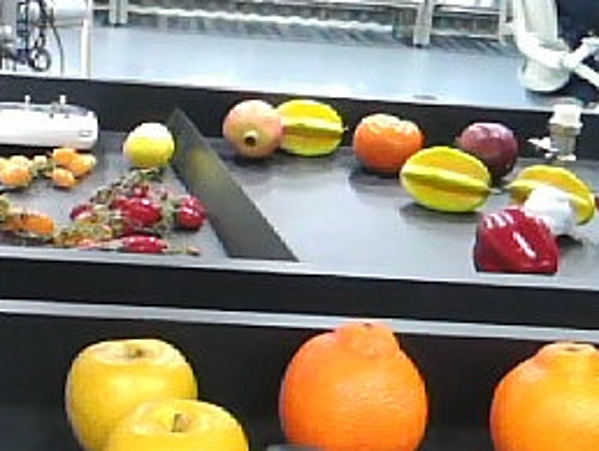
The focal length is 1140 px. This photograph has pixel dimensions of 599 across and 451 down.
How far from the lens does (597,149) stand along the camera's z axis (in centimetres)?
161.7

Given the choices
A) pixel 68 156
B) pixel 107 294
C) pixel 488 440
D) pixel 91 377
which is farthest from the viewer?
pixel 68 156

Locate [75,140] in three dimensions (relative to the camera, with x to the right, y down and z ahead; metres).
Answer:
(-0.271, -0.102, 1.378)

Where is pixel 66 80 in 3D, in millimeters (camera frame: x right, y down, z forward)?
(-314, -195, 1533)

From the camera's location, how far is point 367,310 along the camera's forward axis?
890 millimetres

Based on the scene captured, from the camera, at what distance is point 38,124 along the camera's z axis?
1363mm

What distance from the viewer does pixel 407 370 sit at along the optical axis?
0.717 metres

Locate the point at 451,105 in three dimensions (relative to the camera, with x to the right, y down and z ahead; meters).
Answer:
(0.211, -0.163, 1.578)

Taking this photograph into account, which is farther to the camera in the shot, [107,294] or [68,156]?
[68,156]

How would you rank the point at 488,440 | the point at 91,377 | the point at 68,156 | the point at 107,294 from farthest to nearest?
the point at 68,156
the point at 107,294
the point at 488,440
the point at 91,377

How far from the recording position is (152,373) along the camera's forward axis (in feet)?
2.261

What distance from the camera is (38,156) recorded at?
4.539ft

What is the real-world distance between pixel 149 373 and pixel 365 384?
0.433ft

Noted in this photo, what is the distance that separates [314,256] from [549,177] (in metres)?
0.320

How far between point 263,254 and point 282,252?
3.6 centimetres

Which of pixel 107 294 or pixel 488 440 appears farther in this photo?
pixel 107 294

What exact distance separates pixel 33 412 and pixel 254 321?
0.529 ft

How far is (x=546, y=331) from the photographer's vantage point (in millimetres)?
813

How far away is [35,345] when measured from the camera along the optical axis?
2.487 feet

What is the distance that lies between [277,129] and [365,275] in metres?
0.605

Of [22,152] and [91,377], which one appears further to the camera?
[22,152]

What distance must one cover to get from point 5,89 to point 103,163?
0.763 ft

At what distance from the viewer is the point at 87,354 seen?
2.327 ft
